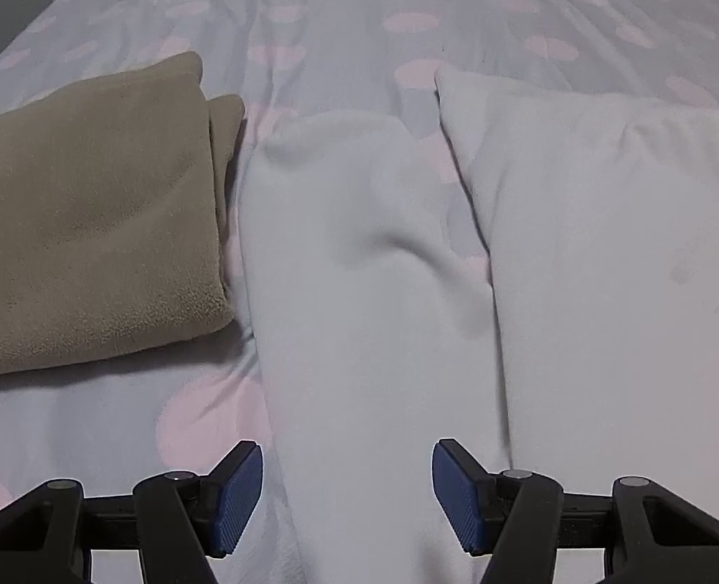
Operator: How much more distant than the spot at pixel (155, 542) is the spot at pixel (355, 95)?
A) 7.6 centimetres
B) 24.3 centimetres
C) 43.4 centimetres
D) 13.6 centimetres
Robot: C) 43.4 centimetres
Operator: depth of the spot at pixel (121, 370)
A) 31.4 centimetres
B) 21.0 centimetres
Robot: A) 31.4 centimetres
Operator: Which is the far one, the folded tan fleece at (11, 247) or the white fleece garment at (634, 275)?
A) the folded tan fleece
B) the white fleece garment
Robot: B) the white fleece garment
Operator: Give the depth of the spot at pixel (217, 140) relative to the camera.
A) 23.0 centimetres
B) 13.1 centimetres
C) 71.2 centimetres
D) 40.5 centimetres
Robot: D) 40.5 centimetres
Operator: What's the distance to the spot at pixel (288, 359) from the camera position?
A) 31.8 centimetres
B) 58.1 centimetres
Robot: A) 31.8 centimetres
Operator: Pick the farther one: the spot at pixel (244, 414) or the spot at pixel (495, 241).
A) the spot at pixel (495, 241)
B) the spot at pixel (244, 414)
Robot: A) the spot at pixel (495, 241)
